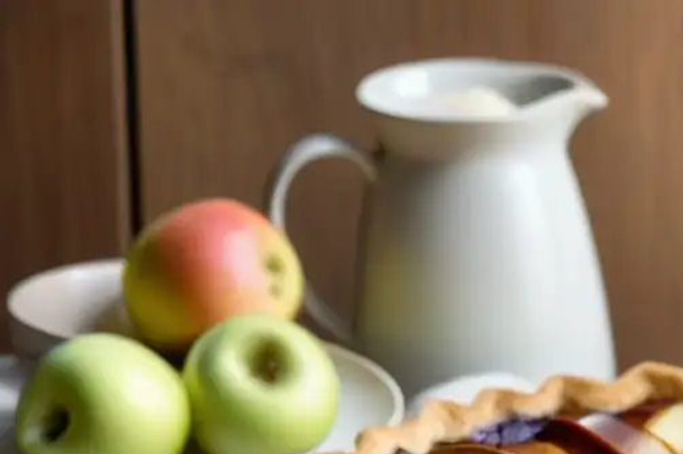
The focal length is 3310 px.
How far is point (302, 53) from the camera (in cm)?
132.9
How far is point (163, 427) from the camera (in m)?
1.03
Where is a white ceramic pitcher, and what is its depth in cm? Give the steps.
Location: (470, 226)
Edges: (440, 61), (495, 367)
Apparent span = √((495 - 440)² + (367 - 61)²) = 311 px
Actual span ≈ 11.0 cm
Depth = focal length · actual span / apparent span = 3310 · 11.0 / 311 = 117.1 cm
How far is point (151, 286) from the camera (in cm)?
113.9
